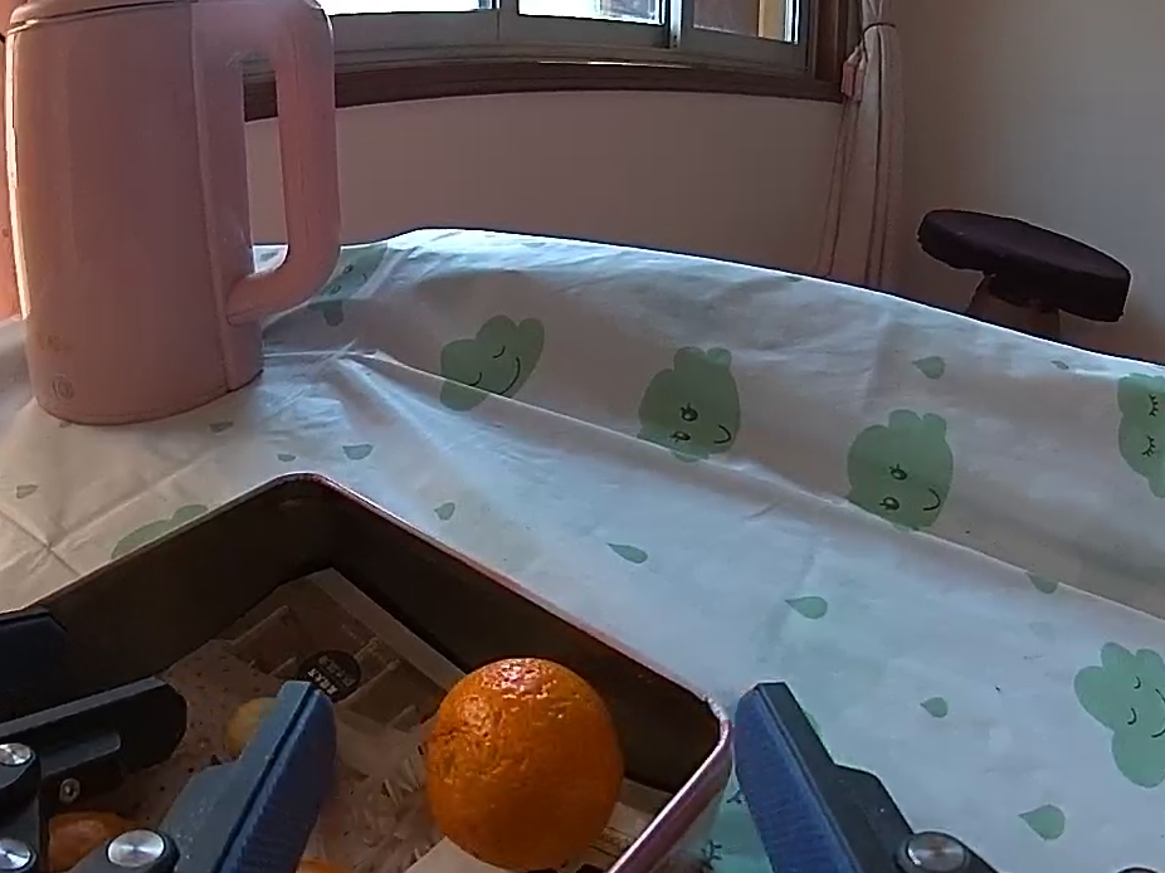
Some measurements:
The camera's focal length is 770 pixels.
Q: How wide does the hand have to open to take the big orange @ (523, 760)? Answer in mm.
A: 41 mm.
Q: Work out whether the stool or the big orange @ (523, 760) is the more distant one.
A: The stool.
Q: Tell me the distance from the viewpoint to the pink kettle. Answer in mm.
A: 331 mm.
